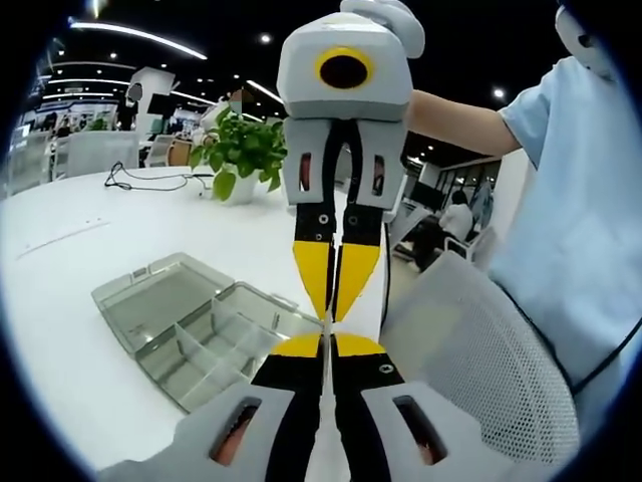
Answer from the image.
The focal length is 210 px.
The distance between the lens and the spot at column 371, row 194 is 0.115 m.
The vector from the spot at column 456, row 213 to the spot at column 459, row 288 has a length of 2.453 m.
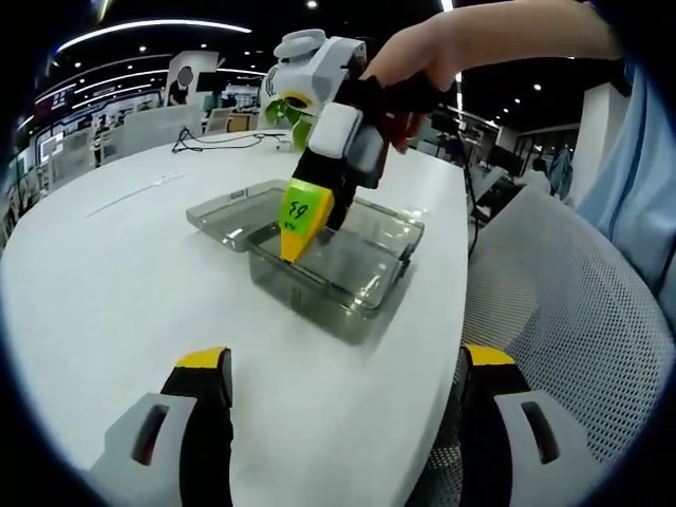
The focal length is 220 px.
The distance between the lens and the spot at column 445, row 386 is 0.135 m.
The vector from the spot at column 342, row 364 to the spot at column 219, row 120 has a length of 3.019 m.
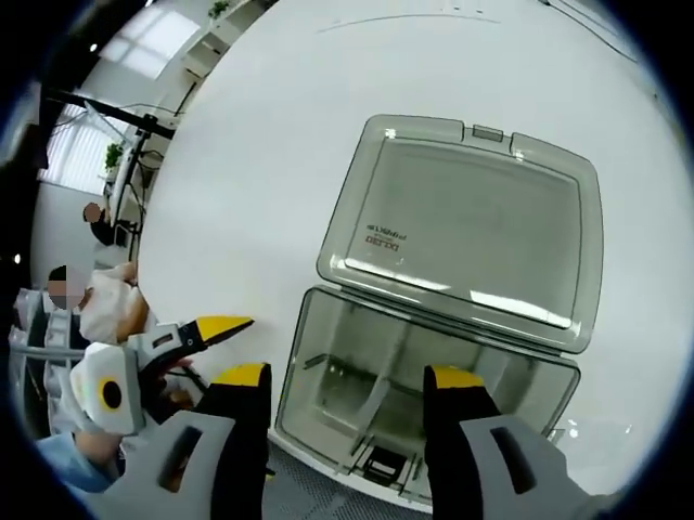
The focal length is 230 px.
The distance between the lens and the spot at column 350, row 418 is 0.153 m.
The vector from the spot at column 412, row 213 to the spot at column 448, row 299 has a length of 0.051 m.
